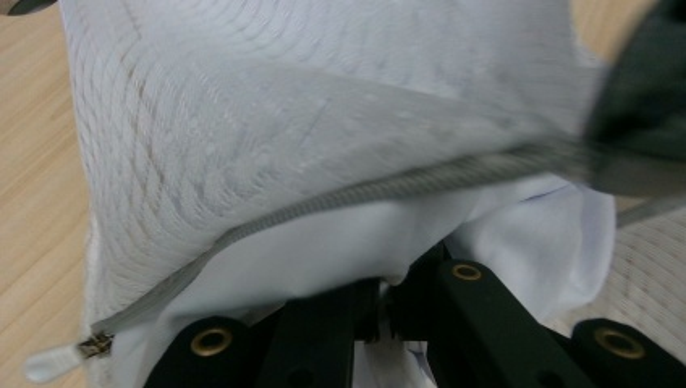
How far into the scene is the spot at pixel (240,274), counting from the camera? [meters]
Maybe 0.071 m.
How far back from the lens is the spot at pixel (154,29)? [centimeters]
Around 19.6 cm.
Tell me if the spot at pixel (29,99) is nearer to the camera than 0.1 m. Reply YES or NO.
NO.
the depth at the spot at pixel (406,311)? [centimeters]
Roughly 7.8 cm from the viewpoint.
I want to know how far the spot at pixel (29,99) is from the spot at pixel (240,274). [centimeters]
Best guess: 20.4 cm.
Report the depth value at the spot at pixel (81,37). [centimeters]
It's 20.0 cm away.
